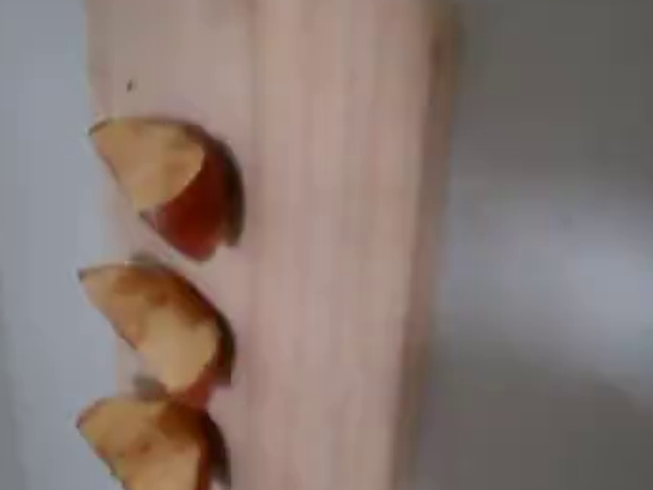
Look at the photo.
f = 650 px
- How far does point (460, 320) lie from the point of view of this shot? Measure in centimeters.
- From the lens, point (460, 320) is about 15 cm away.
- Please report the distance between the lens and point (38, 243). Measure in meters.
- Seen from the camera, point (38, 243) lies at a depth of 0.38 m.
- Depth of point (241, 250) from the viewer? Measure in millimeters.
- Measured from the camera, point (241, 250) is 179 mm away.
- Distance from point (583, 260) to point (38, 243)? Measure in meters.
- Straight-line distance, point (38, 243) to point (583, 260): 0.34 m.
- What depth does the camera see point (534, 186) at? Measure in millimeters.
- Seen from the camera, point (534, 186) lies at a depth of 129 mm.
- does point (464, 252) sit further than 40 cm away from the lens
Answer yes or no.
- no
